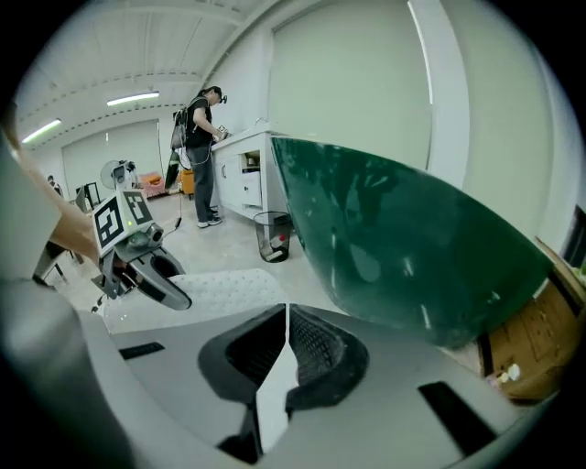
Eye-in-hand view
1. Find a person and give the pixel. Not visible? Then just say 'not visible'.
(x=201, y=155)
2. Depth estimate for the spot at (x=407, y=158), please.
71.0 cm
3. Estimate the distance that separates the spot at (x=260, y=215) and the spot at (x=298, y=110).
117.9 cm
